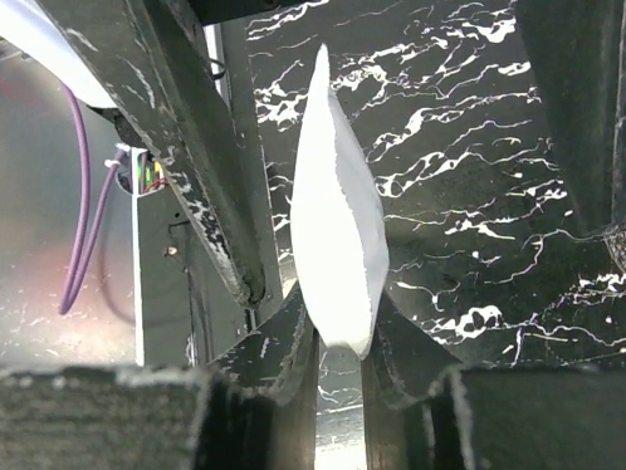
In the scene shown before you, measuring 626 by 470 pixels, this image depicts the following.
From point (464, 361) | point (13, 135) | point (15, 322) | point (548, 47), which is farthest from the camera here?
point (13, 135)

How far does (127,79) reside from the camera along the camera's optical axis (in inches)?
3.34

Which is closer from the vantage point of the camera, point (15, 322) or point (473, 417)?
point (473, 417)

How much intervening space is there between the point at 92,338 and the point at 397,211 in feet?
1.20

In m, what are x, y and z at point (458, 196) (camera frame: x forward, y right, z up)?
(0.483, 0.145, 0.038)

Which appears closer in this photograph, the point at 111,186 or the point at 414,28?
the point at 414,28

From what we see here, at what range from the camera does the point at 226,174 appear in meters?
0.10

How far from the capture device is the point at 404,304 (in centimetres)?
46.9

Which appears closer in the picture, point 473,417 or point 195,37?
point 473,417

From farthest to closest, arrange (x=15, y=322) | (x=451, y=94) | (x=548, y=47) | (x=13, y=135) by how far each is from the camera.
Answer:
(x=13, y=135)
(x=15, y=322)
(x=451, y=94)
(x=548, y=47)

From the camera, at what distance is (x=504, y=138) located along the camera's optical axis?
485 mm

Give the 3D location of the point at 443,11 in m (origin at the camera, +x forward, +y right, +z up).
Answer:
(0.551, 0.150, 0.258)

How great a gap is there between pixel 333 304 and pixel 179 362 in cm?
47.9

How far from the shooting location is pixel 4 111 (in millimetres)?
729

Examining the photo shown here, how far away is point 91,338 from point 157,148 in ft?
1.77

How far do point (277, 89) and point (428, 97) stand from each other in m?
0.18

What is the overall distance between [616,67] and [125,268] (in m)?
0.57

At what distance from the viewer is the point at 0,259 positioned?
2.119ft

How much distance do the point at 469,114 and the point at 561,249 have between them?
0.550 feet

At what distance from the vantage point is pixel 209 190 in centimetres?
9.6

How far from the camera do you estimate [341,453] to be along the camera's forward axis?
1.474 ft

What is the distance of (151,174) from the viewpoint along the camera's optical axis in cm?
61.4

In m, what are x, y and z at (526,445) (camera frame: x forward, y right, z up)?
(0.031, 0.014, -0.014)
